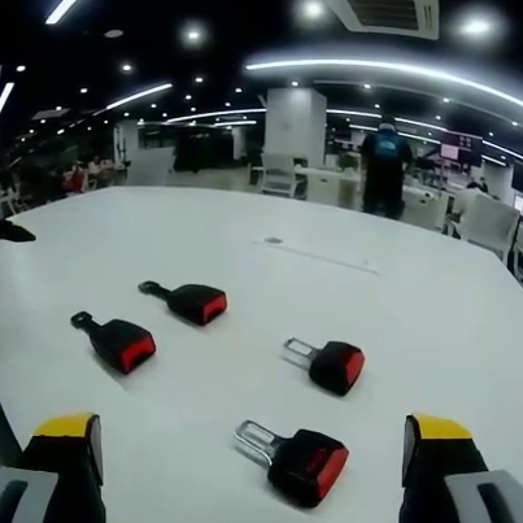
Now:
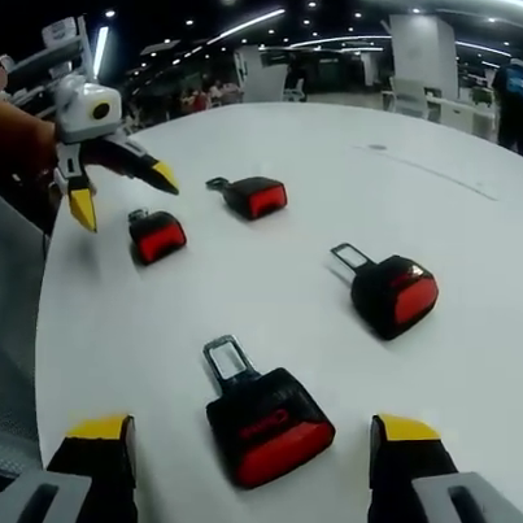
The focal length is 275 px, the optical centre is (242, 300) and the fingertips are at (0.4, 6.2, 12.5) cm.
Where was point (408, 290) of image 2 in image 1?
[350, 362]
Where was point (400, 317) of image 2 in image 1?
[349, 381]
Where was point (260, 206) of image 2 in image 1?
[209, 313]
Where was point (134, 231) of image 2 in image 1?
[102, 342]
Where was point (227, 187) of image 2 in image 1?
[168, 294]
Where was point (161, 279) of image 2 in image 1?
[148, 386]
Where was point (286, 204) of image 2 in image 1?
[226, 308]
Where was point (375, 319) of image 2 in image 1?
[333, 386]
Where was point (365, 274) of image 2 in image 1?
[318, 358]
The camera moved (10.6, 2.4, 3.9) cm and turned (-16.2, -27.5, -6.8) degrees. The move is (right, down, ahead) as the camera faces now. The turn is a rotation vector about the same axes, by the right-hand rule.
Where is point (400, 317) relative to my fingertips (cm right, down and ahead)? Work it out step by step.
Match in image 1: (349, 381)
Lens distortion: large, but it has little effect on this depth
Corrected for the turn = (349, 381) rotated by (16.2, 27.5, 6.8) degrees = (529, 340)
Disparity in x = 529 - 400 = 129 px
Pixels from centre = 529 - 242 = 287 px
Depth = (focal length * move right - pixels from centre * move ahead) / disparity = (275 * 10.6 - 287 * 3.9) / 129 = (2915 - 1119.3) / 129 = 1795.7 / 129 = 13.9 cm
Right of the camera: about 9.0 cm
Down from the camera: about 1.0 cm
Offset = (right, down, depth) - fingertips = (9.0, 1.0, 13.9) - (0.4, 6.2, 12.5) = (8.6, -5.2, 1.4) cm
Would the fingertips close on that exact spot? no
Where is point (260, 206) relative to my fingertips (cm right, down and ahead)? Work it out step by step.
Match in image 1: (209, 313)
Lens distortion: small
Corrected for the turn = (209, 313) rotated by (16.2, 27.5, 6.8) degrees = (351, 235)
Disparity in x = 351 - 260 = 91 px
Pixels from centre = 351 - 242 = 109 px
Depth = (focal length * move right - pixels from centre * move ahead) / disparity = (275 * 10.6 - 109 * 3.9) / 91 = (2915 - 425.1) / 91 = 2489.9 / 91 = 27.4 cm
Right of the camera: about 1.8 cm
Down from the camera: about -9.8 cm
Offset = (right, down, depth) - fingertips = (1.8, -9.8, 27.4) - (0.4, 6.2, 12.5) = (1.4, -16.0, 14.9) cm
Would the fingertips close on that exact spot? no
